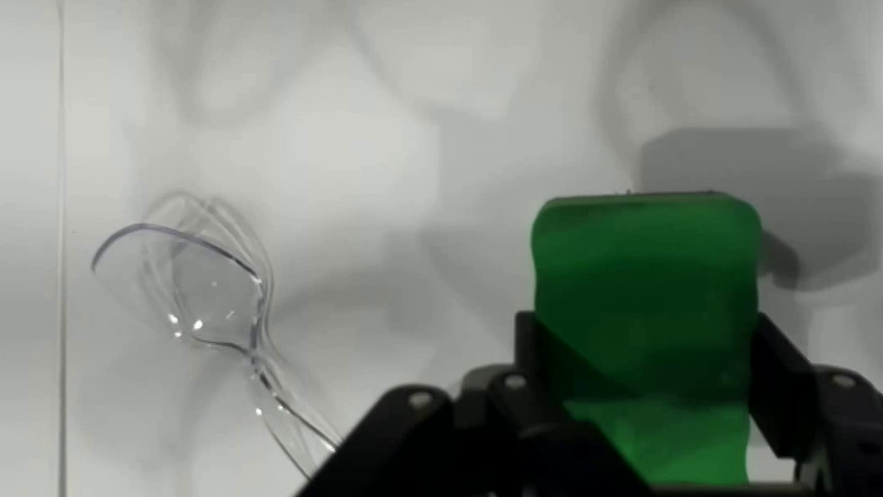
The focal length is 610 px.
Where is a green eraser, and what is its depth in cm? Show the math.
Pixel: (647, 255)
Edges: (550, 334), (750, 339)
Apparent size = √((750 - 550)² + (339 - 334)²) = 200 px
Physical size ≈ 4.9 cm
Distance from the camera = focal length · physical size / apparent size = 610 · 4.9 / 200 = 14.9 cm
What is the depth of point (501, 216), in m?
0.24
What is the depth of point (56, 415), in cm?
33.2
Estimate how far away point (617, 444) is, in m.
0.15
